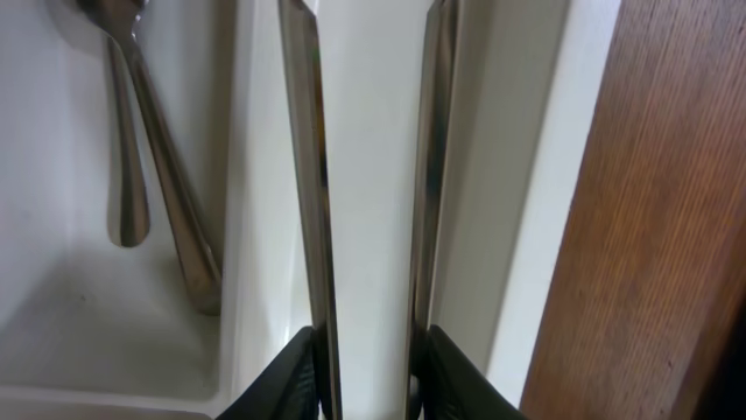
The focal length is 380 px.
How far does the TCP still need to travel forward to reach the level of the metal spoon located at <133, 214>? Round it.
0.08 m
